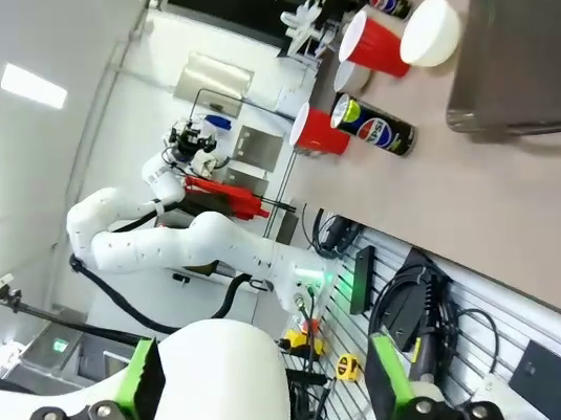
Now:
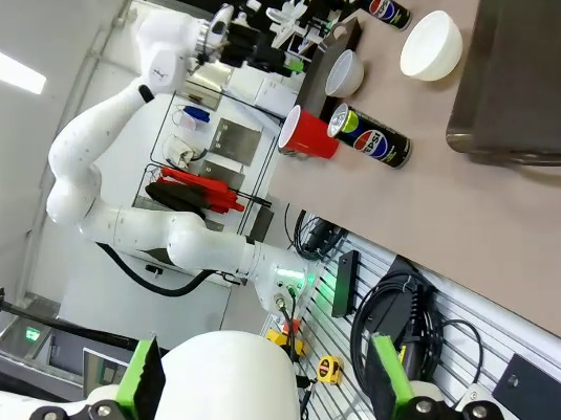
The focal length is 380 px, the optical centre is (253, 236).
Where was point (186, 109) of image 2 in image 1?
[207, 118]
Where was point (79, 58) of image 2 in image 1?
[97, 71]
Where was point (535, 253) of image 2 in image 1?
[539, 228]
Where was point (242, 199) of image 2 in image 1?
[267, 205]
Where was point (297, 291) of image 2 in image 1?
[316, 290]
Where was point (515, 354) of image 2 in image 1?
[531, 341]
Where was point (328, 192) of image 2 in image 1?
[340, 187]
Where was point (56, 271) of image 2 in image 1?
[83, 283]
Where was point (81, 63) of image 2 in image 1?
[100, 76]
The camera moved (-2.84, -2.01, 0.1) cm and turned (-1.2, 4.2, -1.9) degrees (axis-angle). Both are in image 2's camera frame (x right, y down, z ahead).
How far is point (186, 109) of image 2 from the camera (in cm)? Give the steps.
In image 1: (207, 118)
Lens distortion: too large to triangulate
Depth by eye ≈ 445.5 cm
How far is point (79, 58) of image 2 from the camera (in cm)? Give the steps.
In image 1: (97, 71)
Lens distortion: too large to triangulate
Depth by eye ≈ 358.5 cm
